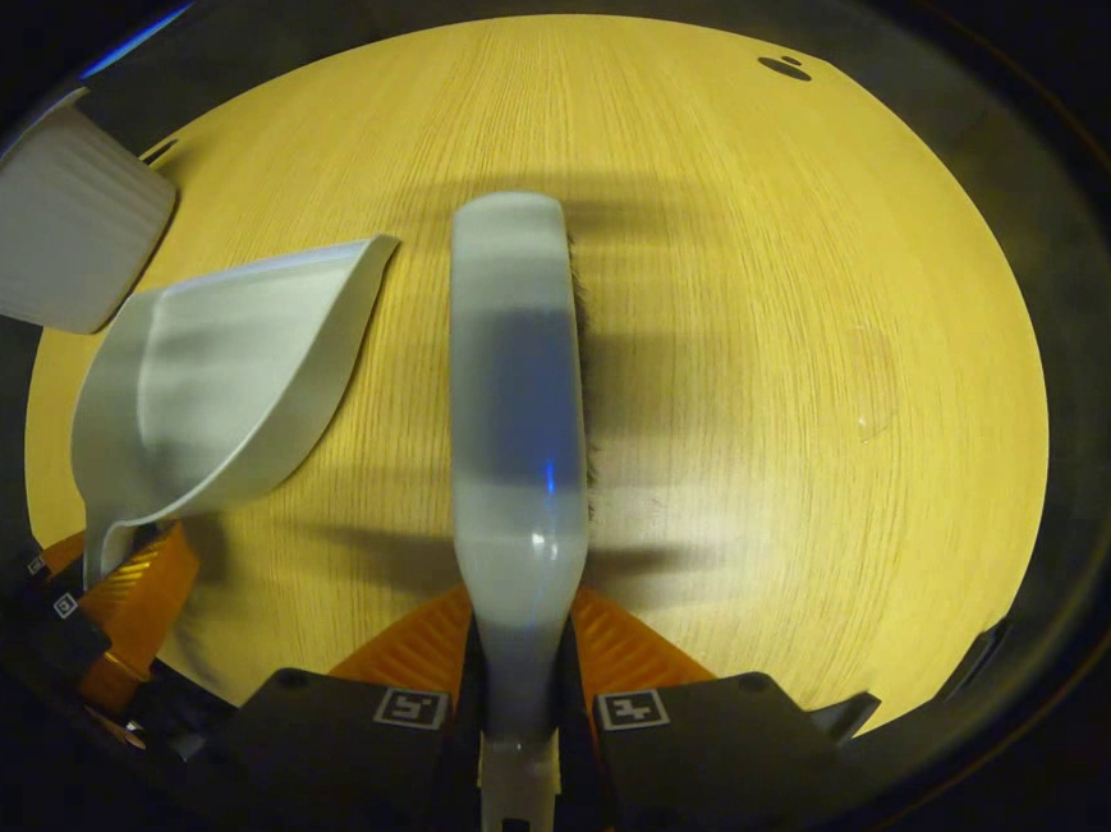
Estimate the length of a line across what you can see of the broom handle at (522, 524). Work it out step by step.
Real size ≈ 3.6 cm
Edge pixels: (454, 527), (587, 523)
Size in pixels = √((587 − 454)² + (527 − 523)²) = 133 px
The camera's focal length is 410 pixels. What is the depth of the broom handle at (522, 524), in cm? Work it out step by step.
Distance from the camera = focal length × real size ÷ size in pixels = 410 × 3.6 ÷ 133 = 11.1 cm
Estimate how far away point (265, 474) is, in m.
0.14
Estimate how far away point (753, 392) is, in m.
0.14
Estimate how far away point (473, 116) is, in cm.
17.3
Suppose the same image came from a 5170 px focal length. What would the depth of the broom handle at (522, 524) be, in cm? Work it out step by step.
Distance from the camera = focal length × real size ÷ size in pixels = 5170 × 3.6 ÷ 133 = 139.9 cm
